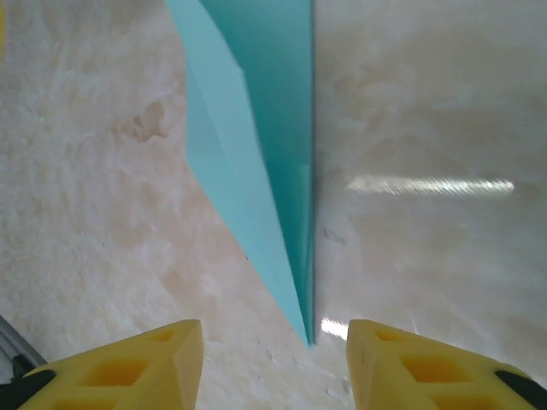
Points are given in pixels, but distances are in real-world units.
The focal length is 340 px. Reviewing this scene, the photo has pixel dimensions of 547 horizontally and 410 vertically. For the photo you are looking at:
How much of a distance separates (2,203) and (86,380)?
0.563m

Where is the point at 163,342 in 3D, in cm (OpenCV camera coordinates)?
(-2.5, 3.0, 7.6)

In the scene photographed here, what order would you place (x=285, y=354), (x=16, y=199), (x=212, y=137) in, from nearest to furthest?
(x=285, y=354)
(x=212, y=137)
(x=16, y=199)

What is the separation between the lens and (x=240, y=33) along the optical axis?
0.178 meters

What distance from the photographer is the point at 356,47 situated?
141 mm

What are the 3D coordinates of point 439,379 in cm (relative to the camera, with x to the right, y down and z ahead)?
(3.5, 3.6, 7.1)

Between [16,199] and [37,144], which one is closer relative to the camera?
[37,144]

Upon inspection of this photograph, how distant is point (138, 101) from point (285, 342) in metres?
0.196

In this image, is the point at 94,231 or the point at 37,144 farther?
the point at 37,144

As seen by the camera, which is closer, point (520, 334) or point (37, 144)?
point (520, 334)

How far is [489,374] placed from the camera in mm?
61

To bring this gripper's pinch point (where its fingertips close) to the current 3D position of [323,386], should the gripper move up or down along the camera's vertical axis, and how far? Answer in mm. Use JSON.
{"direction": "down", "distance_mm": 51}

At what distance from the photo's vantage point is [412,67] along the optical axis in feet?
0.419

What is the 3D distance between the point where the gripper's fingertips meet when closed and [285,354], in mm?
92

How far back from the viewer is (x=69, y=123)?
32.5cm

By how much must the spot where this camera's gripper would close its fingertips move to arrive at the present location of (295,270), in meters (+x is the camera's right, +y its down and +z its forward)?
(0.010, -0.005, 0.071)

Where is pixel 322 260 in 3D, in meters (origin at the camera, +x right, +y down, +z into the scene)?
(0.023, 0.025, 0.158)

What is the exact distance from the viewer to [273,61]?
0.544ft

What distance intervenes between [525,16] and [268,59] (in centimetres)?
10.4

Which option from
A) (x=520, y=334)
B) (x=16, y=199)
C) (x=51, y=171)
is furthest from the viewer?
(x=16, y=199)

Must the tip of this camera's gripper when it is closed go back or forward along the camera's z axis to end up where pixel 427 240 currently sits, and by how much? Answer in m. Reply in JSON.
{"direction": "forward", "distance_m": 0.035}

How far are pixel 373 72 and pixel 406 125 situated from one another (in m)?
0.027

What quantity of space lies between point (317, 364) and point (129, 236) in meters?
0.179

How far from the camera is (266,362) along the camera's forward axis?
184mm

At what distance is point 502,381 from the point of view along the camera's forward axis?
0.059 metres

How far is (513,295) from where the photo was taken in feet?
0.369

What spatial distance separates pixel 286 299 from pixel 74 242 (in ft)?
0.869
